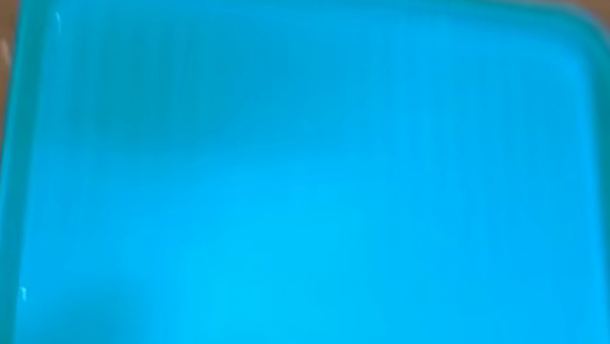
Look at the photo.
Query: How far does the surface at x=49, y=186 lie from the point of view of this shot?
Result: That's 12.4 in.
Query: What is the distance between the camera and the surface at x=574, y=9?
Result: About 18.4 in.
Query: Taking depth into account, what's the distance between the surface at x=574, y=9 and the surface at x=607, y=310?
Result: It comes to 8.9 in.
Query: Can you tell how far the surface at x=565, y=231 is from the camera?
Result: Somewhere near 16.2 in.
